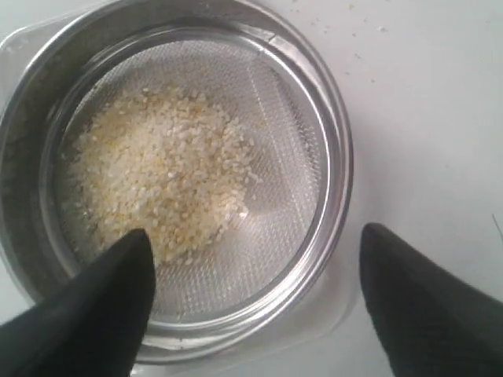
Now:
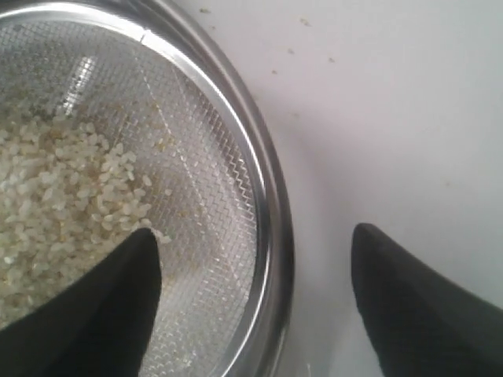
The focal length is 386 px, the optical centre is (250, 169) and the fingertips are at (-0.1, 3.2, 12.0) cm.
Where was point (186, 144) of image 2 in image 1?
[276, 127]
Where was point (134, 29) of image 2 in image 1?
[254, 49]
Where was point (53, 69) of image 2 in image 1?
[195, 71]
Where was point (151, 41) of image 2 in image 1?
[263, 57]
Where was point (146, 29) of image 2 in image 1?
[262, 49]
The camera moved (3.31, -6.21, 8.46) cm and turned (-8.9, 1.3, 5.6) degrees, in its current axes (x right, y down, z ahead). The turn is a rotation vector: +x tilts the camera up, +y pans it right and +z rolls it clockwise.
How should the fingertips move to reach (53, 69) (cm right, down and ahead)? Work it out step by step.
In image 1: (195, 71)
Lens distortion: small
With the camera's turn undone = (195, 71) rotated by (8.9, -1.3, -5.6) degrees = (170, 10)
Parallax in x = 170 - 53 = 117 px
Pixels from centre = 170 - 250 = -80 px
Depth = (focal length · move right - pixels from centre · move ahead) / parallax = (386 · 3.31 - (-80) · 8.46) / 117 = (1277.66 - (-676.8)) / 117 = 1954.46 / 117 = 16.7 cm
Right of the camera ≈ -8.3 cm
Down from the camera ≈ -4.3 cm
From the fingertips = (right, down, depth) - fingertips = (-8.3, -4.3, 16.7) - (-0.1, 3.2, 12.0) = (-8.2, -7.5, 4.7) cm
Between the fingers? no
